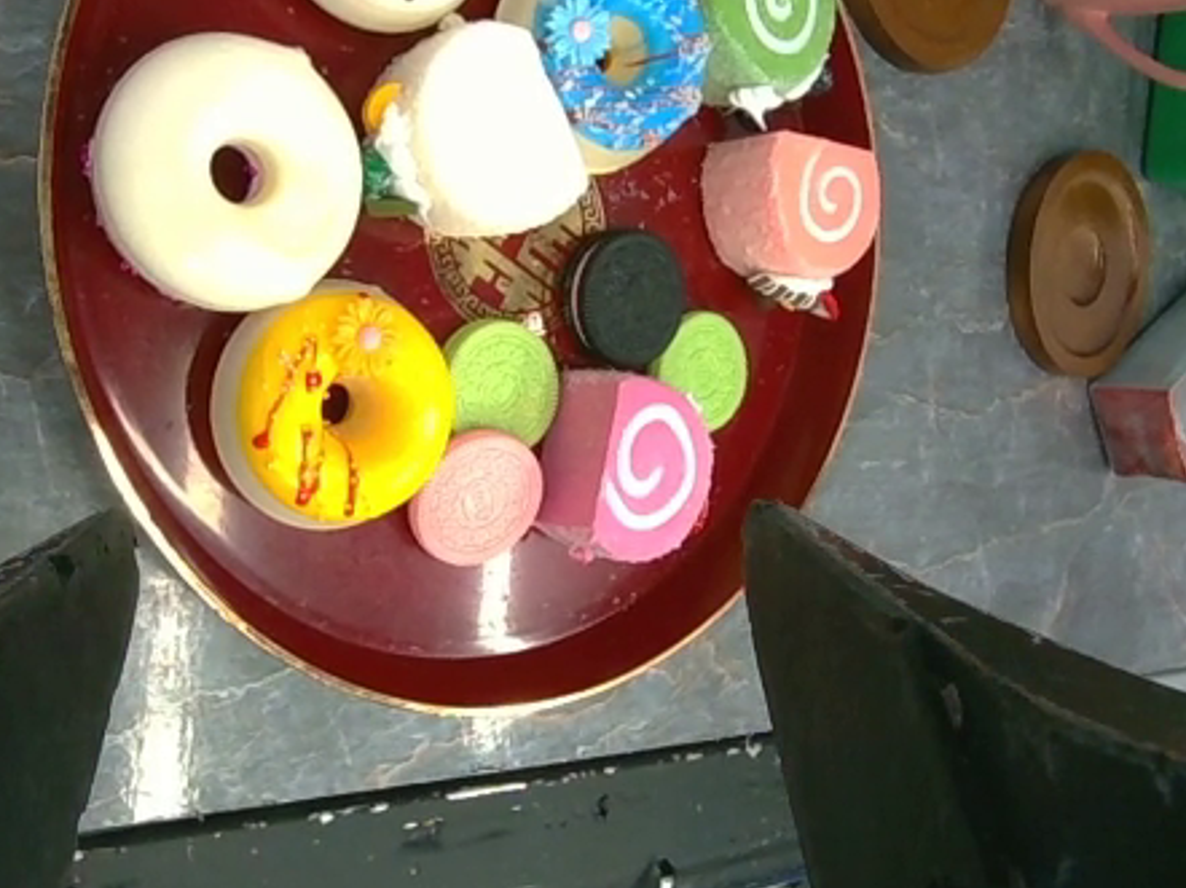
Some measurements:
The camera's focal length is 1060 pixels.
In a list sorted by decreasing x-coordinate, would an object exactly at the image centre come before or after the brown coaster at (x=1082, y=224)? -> After
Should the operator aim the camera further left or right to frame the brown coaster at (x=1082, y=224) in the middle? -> Right
